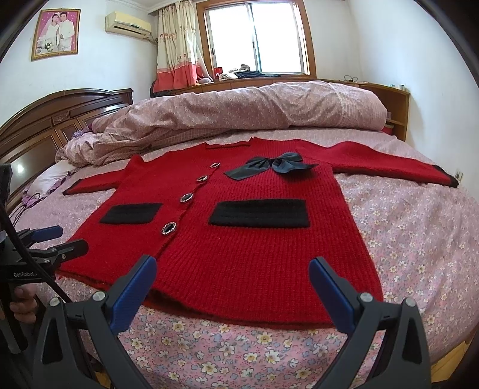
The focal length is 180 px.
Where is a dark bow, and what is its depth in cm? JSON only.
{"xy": [286, 162], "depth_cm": 32.0}
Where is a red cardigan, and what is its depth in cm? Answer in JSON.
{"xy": [235, 261], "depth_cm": 17.1}
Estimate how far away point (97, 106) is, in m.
1.27
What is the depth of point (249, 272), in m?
0.16
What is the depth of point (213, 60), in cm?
215.7
